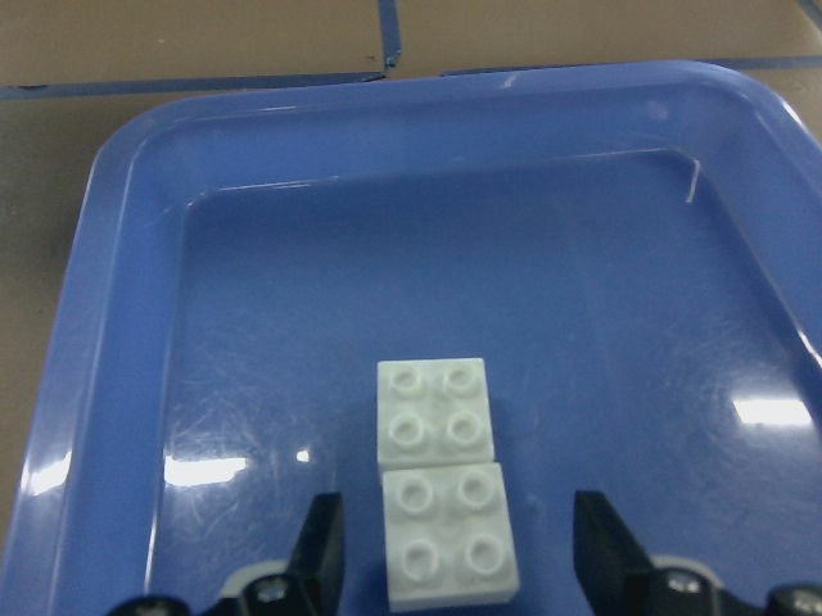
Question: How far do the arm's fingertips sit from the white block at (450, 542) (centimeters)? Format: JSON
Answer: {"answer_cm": 0.8}

